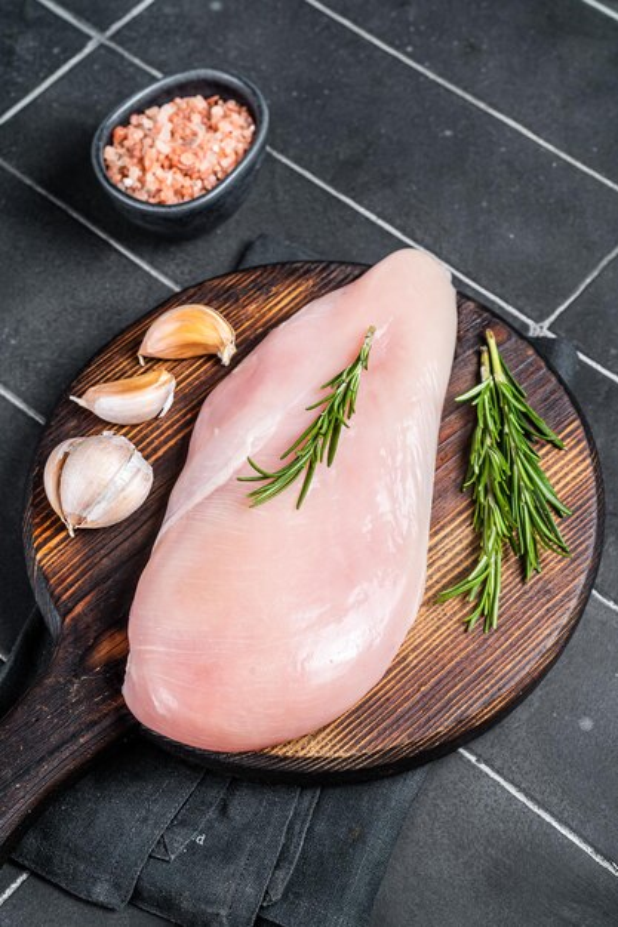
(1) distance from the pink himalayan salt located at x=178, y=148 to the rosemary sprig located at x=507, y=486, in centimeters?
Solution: About 23.8 centimeters
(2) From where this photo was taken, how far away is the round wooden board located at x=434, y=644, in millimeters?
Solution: About 663 millimeters
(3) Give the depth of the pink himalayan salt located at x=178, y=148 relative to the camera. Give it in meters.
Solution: About 0.816 meters
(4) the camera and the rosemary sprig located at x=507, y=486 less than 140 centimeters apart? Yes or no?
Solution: Yes
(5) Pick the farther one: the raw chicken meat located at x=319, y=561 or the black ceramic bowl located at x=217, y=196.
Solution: The black ceramic bowl
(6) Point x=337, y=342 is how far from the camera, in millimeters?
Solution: About 689 millimeters
